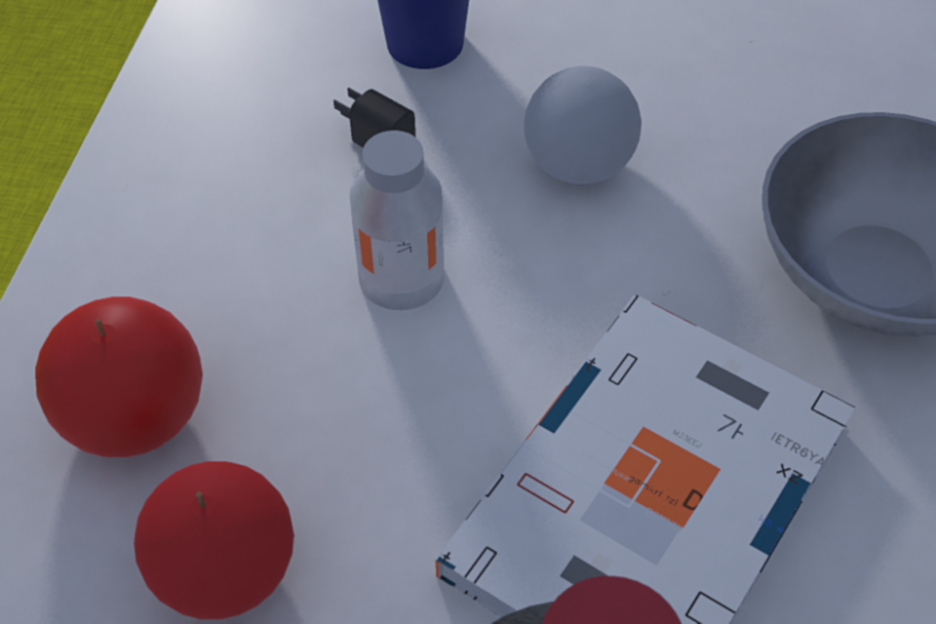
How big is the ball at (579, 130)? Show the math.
Actual size ≈ 6.5 cm
Endpoints: (556, 178), (609, 72)
Size in the image = sqrt((609 - 556)^2 + (178 - 72)^2) = 119 px
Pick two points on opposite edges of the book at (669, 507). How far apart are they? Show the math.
Actual size ≈ 12.6 cm
Endpoints: (533, 428), (766, 564)
Size in the image = sqrt((766 - 533)^2 + (564 - 428)^2) = 270 px
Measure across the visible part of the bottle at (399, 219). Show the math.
Actual size ≈ 4.6 cm
Endpoints: (352, 222), (443, 218)
Size in the image = sqrt((443 - 352)^2 + (222 - 218)^2) = 91 px
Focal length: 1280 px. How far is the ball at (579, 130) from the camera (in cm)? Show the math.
Distance from the camera = focal length * actual size / size in the image = 1280 * 6.5 / 119 = 69.9 cm
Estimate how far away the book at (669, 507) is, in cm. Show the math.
Distance from the camera = focal length * actual size / size in the image = 1280 * 12.6 / 270 = 59.7 cm
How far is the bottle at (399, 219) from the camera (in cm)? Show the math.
Distance from the camera = focal length * actual size / size in the image = 1280 * 4.6 / 91 = 64.7 cm
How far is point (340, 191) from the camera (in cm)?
74.7
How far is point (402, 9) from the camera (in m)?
0.765
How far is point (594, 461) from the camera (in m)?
0.619
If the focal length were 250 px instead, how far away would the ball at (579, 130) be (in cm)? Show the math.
Distance from the camera = focal length * actual size / size in the image = 250 * 6.5 / 119 = 13.7 cm
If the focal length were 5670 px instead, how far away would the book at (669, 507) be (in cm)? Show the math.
Distance from the camera = focal length * actual size / size in the image = 5670 * 12.6 / 270 = 264.6 cm
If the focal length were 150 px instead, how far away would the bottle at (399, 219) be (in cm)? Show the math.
Distance from the camera = focal length * actual size / size in the image = 150 * 4.6 / 91 = 7.6 cm
